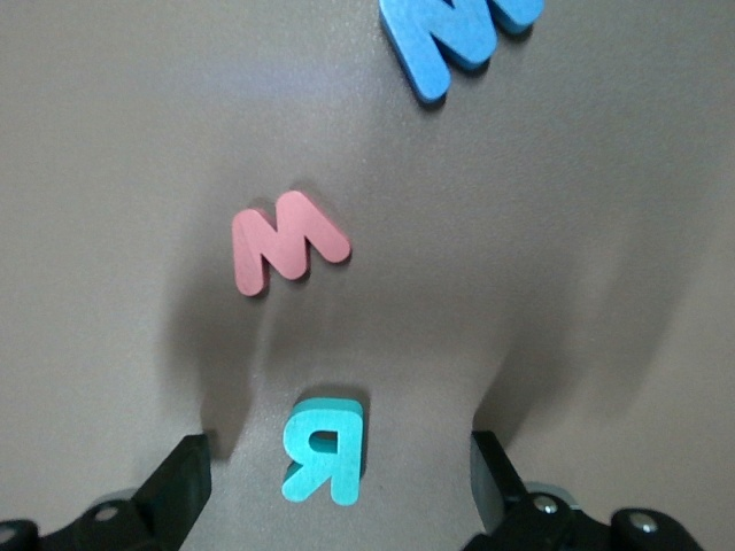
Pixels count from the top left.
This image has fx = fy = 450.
What distance separates the blue letter at (323, 459) from the camera? -> around 14.2cm
For my lab report, what is the width of the blue letter at (323, 459)? -> around 2.4cm
